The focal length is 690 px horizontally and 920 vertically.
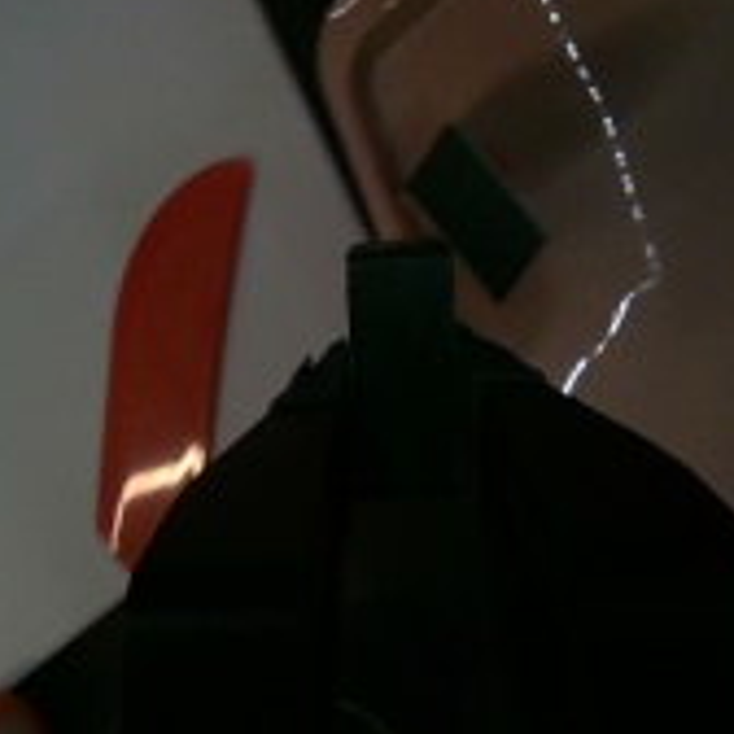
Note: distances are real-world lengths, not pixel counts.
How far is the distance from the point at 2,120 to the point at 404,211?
14.1 centimetres

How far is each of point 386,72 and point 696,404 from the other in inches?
5.07

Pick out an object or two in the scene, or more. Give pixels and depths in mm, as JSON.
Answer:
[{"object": "pink tray", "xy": [683, 41], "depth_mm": 205}]

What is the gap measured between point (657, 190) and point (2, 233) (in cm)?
22.1

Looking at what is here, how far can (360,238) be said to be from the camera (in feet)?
0.73

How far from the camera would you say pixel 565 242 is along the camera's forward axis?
0.715 feet

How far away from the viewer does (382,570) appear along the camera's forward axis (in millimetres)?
242

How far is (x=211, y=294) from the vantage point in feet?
0.75

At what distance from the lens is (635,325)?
22.0 cm

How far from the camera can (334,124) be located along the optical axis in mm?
220

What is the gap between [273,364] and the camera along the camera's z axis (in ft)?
0.76

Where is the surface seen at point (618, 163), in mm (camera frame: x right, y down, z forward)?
(80, -48, 213)

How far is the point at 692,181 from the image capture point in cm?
21.1

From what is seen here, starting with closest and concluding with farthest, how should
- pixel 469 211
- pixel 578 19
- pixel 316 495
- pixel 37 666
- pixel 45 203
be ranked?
pixel 316 495
pixel 469 211
pixel 578 19
pixel 45 203
pixel 37 666

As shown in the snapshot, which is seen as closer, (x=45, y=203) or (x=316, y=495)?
(x=316, y=495)

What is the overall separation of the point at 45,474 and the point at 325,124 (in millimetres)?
137

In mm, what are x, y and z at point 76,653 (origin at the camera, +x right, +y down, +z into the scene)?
(-107, 79, 259)

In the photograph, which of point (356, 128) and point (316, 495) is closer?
point (316, 495)
